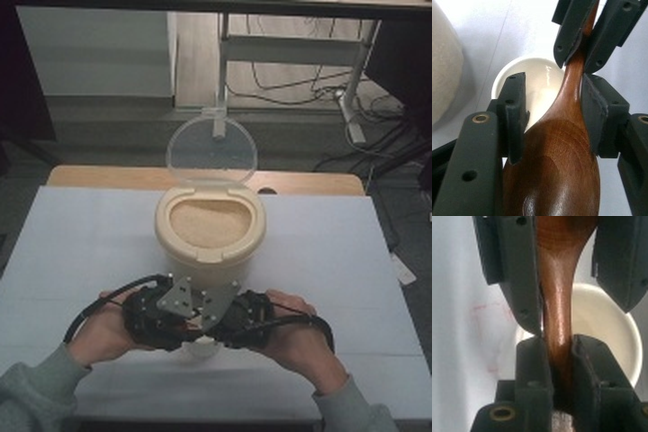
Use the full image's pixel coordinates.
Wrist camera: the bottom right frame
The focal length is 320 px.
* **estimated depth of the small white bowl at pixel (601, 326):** 16.9 cm
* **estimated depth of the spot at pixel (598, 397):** 7.0 cm
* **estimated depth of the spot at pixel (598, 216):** 9.7 cm
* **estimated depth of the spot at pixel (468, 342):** 20.4 cm
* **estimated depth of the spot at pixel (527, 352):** 8.8 cm
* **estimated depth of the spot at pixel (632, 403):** 7.0 cm
